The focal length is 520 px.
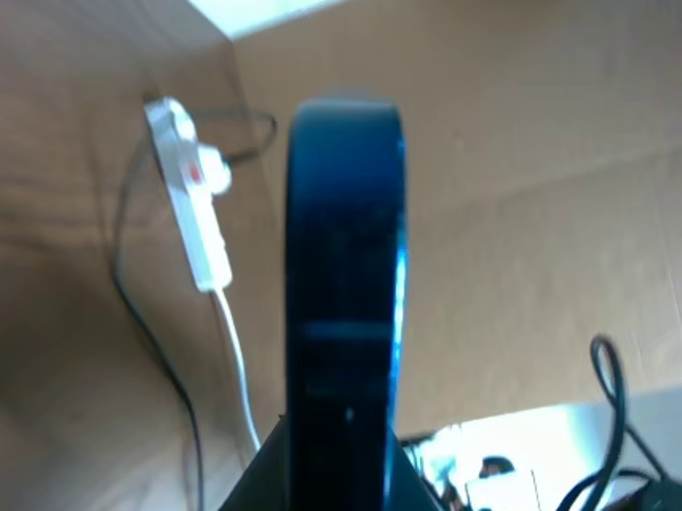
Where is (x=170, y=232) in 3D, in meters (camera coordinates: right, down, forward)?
(-0.177, -0.024, 0.536)

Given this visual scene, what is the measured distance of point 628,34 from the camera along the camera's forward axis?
33.42 inches

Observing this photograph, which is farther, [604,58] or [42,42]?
[604,58]

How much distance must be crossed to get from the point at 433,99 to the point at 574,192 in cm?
29.3

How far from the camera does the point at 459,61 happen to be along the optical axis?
2.974ft

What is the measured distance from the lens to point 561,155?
2.926ft

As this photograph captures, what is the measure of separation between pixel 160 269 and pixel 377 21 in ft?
2.140

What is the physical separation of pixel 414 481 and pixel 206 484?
477 mm

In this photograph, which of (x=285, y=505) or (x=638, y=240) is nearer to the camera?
(x=285, y=505)

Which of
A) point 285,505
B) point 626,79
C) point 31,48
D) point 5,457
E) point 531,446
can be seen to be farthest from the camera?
point 531,446

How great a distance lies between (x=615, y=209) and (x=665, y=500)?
0.746m

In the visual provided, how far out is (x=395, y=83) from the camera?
3.059 ft

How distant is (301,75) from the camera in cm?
96.3

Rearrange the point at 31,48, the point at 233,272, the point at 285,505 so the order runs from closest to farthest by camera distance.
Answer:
the point at 285,505
the point at 31,48
the point at 233,272

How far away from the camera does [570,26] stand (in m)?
0.863

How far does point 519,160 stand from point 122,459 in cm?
77.8

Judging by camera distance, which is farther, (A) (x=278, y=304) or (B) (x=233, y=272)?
(A) (x=278, y=304)

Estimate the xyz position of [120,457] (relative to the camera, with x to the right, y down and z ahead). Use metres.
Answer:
(-0.159, 0.146, 0.372)

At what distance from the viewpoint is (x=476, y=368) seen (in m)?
0.967

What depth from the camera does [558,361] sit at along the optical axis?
0.935 meters

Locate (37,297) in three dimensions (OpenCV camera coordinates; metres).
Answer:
(-0.194, 0.027, 0.329)

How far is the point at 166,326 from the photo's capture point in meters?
0.482

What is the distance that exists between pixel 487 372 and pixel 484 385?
0.084ft
